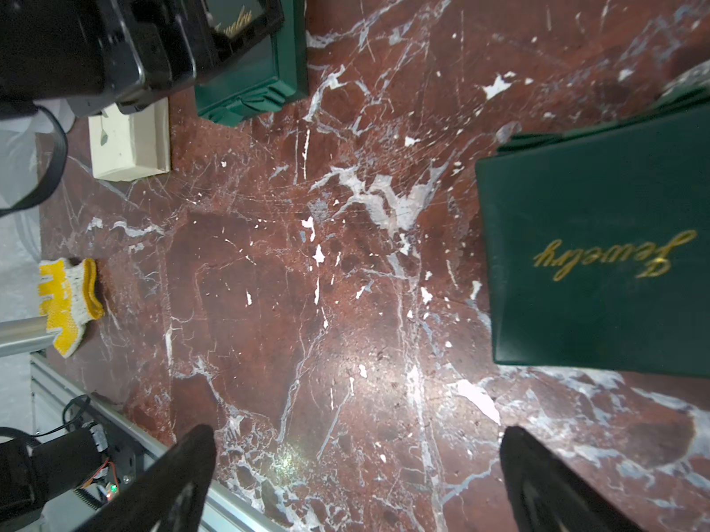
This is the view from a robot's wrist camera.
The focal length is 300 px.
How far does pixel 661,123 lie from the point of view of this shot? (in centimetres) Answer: 10 cm
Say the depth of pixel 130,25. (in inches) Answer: 5 in
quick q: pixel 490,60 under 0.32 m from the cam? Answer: yes
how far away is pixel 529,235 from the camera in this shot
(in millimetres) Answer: 121 mm
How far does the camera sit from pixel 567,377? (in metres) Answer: 0.15 m
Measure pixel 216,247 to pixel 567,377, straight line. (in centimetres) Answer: 28 cm
